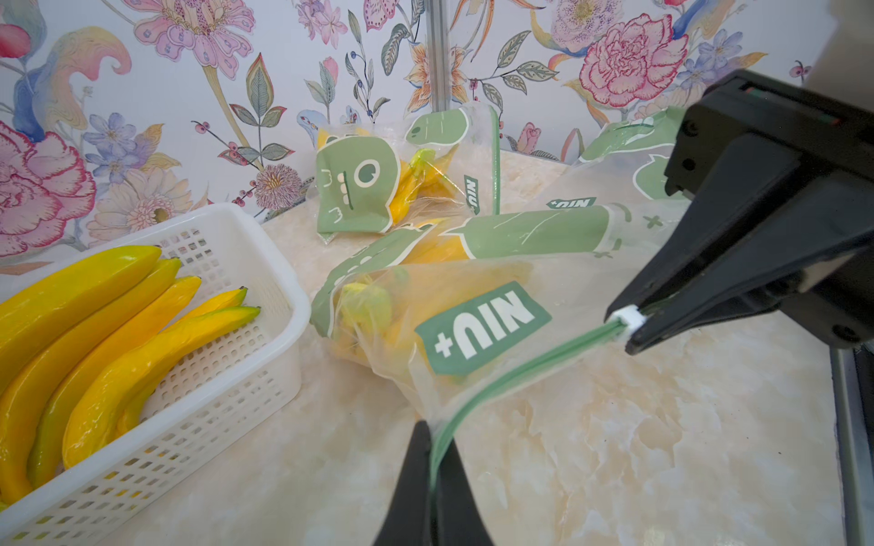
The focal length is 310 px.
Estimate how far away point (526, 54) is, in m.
0.633
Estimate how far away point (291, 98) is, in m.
0.536
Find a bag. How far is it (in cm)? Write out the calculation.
Pixel: (420, 167)
Edge pixels: (316, 186), (499, 155)
Apparent size = √((499 − 316)² + (186 − 155)²) = 186 px
Actual size ≈ 28.7 cm
Distance = focal length × actual size ÷ apparent size = 310 × 28.7 ÷ 186 = 47.8 cm
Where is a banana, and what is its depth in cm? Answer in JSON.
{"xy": [150, 361], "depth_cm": 27.6}
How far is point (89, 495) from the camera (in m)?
0.197
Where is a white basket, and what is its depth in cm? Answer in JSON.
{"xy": [235, 380], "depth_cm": 20.3}
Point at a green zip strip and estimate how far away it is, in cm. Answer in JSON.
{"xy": [496, 131], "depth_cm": 50.2}
